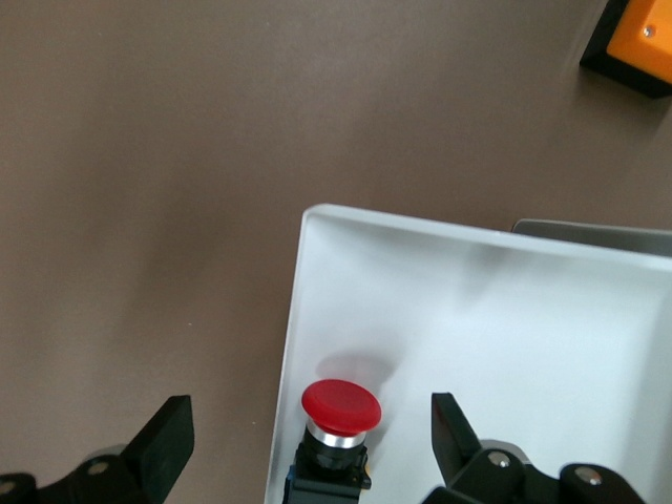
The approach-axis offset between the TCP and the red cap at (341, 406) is 2 cm.
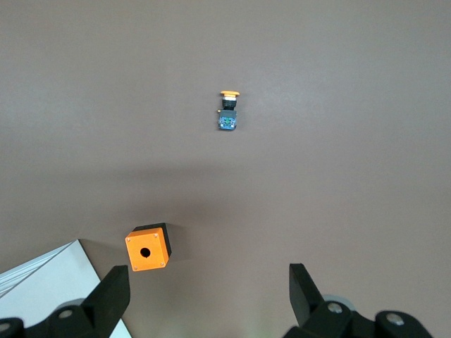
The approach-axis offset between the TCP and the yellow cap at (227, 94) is 41 cm.
